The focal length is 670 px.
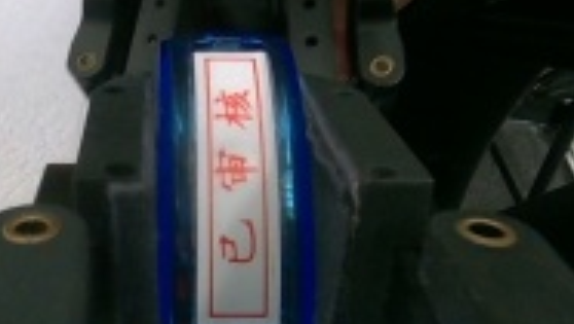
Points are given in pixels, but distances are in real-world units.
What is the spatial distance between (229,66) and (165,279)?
30 mm

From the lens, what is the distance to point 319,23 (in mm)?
162

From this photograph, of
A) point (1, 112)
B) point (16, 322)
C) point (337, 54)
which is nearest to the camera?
point (16, 322)

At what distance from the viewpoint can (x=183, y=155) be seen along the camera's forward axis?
0.282 feet

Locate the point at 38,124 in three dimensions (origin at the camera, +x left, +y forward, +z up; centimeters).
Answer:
(13.0, 33.7, 2.0)

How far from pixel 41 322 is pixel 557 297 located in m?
0.051

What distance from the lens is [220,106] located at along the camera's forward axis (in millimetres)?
88

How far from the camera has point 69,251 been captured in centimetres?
7.1

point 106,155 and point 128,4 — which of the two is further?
point 128,4

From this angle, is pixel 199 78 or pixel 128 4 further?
pixel 128 4

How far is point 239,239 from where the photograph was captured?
0.279ft

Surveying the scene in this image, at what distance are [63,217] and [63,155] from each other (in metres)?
0.265

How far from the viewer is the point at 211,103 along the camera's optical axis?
0.088 metres

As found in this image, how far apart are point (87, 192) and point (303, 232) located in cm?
2.9

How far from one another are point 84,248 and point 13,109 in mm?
299

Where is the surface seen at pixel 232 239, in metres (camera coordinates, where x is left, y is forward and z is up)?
(0.007, 0.085, -0.010)

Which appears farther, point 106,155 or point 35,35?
point 35,35

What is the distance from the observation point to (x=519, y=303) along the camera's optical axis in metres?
0.070

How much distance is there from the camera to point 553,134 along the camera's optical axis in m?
1.142

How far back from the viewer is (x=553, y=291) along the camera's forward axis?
7.3 centimetres

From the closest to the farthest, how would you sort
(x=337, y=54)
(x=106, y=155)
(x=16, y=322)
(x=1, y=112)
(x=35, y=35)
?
(x=16, y=322) < (x=106, y=155) < (x=337, y=54) < (x=1, y=112) < (x=35, y=35)

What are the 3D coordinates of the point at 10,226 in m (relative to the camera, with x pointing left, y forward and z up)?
(0.032, 0.074, -0.008)

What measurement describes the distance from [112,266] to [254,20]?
4.32 inches
